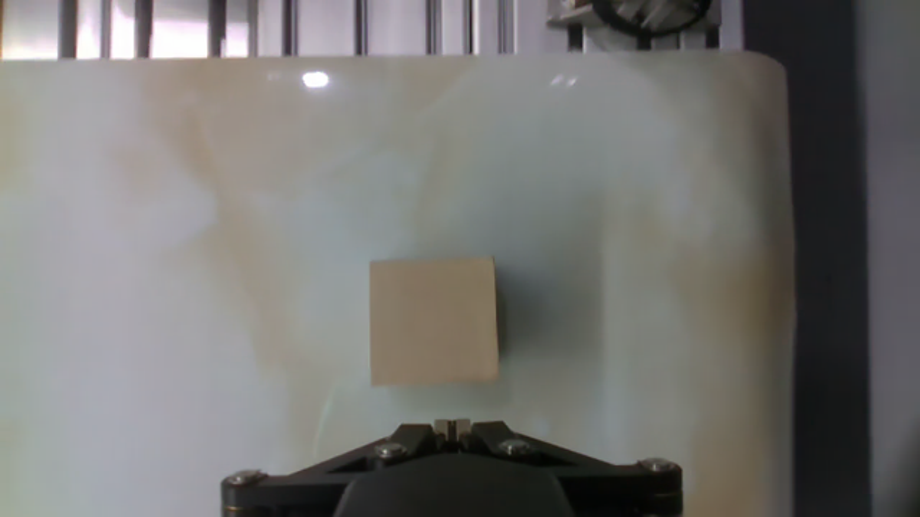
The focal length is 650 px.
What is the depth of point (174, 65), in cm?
35.8
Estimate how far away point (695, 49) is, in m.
0.381
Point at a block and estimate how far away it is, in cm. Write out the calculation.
Location: (436, 322)
Edge pixels: (370, 321), (500, 321)
Size in pixels = 500 - 370 = 130 px
Actual size ~ 6.0 cm
Distance from the camera = focal length * actual size / size in pixels = 650 * 6.0 / 130 = 30.0 cm
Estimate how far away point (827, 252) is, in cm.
46.0
